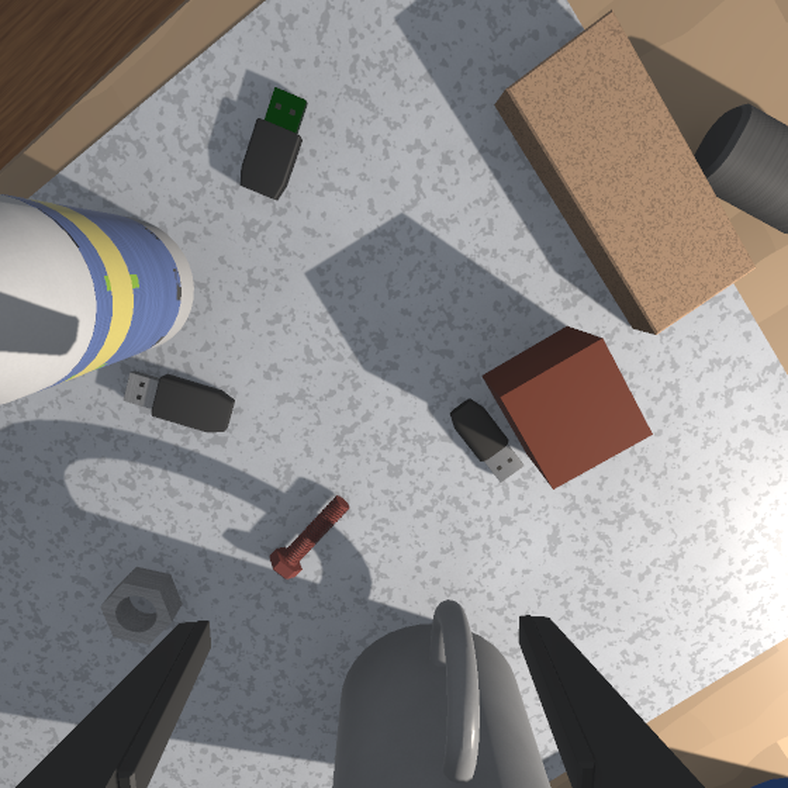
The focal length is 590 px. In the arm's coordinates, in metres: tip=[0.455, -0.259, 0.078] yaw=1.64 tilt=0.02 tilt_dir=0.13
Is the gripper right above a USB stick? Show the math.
USB stick: at (486, 439)
Spot straight below the gripper: (373, 440)
Gap right in the picture ≈ 0.045 m
Gap up in the picture ≈ 0.002 m
Picture right, in the arm's axes = (cos(yaw), sin(yaw)) = (cos(1.64), sin(1.64)) = (-0.069, 0.998)
Picture up, in the arm's axes = (-sin(yaw), cos(yaw)) = (-0.998, -0.069)
Move = gap right × picture right + gap up × picture up = 0.045 × (-0.069, 0.998) + 0.002 × (-0.998, -0.069) = (-0.005, 0.045) m
Goal = tip + move = (0.455, -0.259) + (-0.005, 0.045) = (0.450, -0.214) m
Distance to move = √((-0.005)² + 0.045²) = 0.045 m
Lined up (within 0.02 m)? 0.045 ≥ 0.02, so no
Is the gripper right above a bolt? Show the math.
Bolt: at (307, 539)
Spot straight below the gripper: (373, 440)
Gap right in the picture ≈ -0.027 m
Gap up in the picture ≈ -0.039 m
Picture right, in the arm's axes = (cos(yaw), sin(yaw)) = (cos(1.64), sin(1.64)) = (-0.069, 0.998)
Picture up, in the arm's axes = (-sin(yaw), cos(yaw)) = (-0.998, -0.069)
Move = gap right × picture right + gap up × picture up = -0.027 × (-0.069, 0.998) + (-0.039) × (-0.998, -0.069) = (0.041, -0.024) m
Goal = tip + move = (0.455, -0.259) + (0.041, -0.024) = (0.496, -0.283) m
Distance to move = √(0.041² + (-0.024)²) = 0.048 m
Lined up (within 0.02 m)? 0.048 ≥ 0.02, so no
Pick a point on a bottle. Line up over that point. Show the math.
Bottle: at (82, 291)
Spot straight below the gripper: (373, 440)
Gap right in the picture ≈ -0.069 m
Gap up in the picture ≈ 0.065 m
Picture right, in the arm's axes = (cos(yaw), sin(yaw)) = (cos(1.64), sin(1.64)) = (-0.069, 0.998)
Picture up, in the arm's axes = (-sin(yaw), cos(yaw)) = (-0.998, -0.069)
Move = gap right × picture right + gap up × picture up = -0.069 × (-0.069, 0.998) + 0.065 × (-0.998, -0.069) = (-0.060, -0.073) m
Goal = tip + move = (0.455, -0.259) + (-0.060, -0.073) = (0.395, -0.332) m
Distance to move = √((-0.060)² + (-0.073)²) = 0.094 m
Lined up before moving (within 0.02 m)? 0.094 ≥ 0.02, so no
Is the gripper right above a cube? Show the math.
Cube: at (567, 404)
Spot straight below the gripper: (373, 440)
Gap right in the picture ≈ 0.068 m
Gap up in the picture ≈ 0.023 m
Picture right, in the arm's axes = (cos(yaw), sin(yaw)) = (cos(1.64), sin(1.64)) = (-0.069, 0.998)
Picture up, in the arm's axes = (-sin(yaw), cos(yaw)) = (-0.998, -0.069)
Move = gap right × picture right + gap up × picture up = 0.068 × (-0.069, 0.998) + 0.023 × (-0.998, -0.069) = (-0.028, 0.066) m
Goal = tip + move = (0.455, -0.259) + (-0.028, 0.066) = (0.427, -0.193) m
Distance to move = √((-0.028)² + 0.066²) = 0.072 m
Lined up (within 0.02 m)? 0.072 ≥ 0.02, so no
